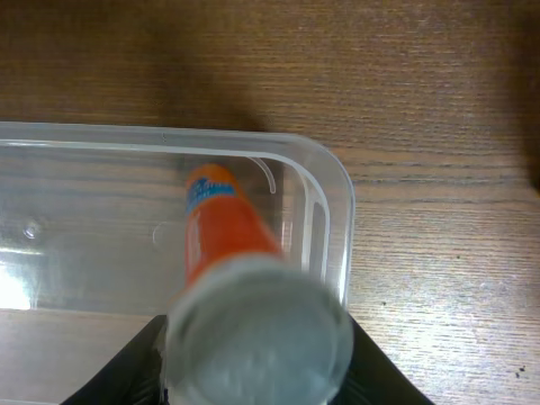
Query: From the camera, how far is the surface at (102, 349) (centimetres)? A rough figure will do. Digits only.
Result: 23
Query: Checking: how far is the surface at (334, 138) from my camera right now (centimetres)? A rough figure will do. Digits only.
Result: 19
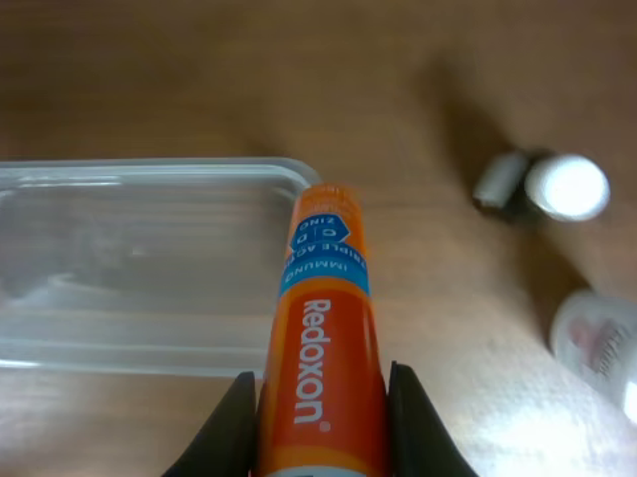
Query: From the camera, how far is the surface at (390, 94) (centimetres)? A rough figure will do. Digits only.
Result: 34
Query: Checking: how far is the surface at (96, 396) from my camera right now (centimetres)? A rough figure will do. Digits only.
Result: 38
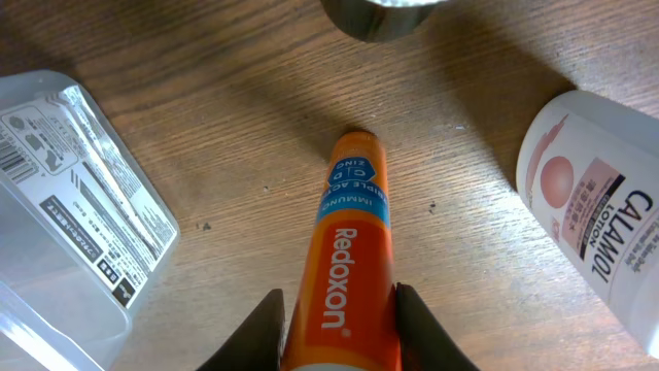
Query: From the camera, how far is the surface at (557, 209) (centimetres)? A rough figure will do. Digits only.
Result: 13
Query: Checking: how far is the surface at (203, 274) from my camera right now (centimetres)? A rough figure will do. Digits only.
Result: 23
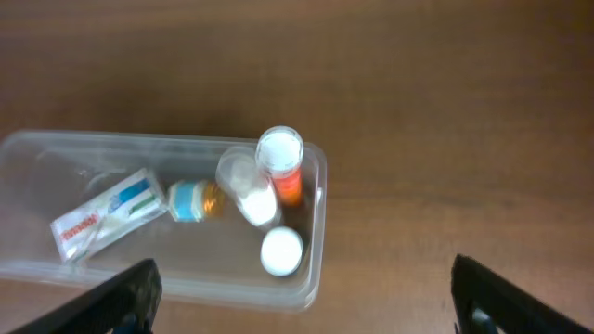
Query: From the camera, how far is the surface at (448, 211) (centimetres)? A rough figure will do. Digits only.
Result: 33
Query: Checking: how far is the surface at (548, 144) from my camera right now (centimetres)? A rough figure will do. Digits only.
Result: 34
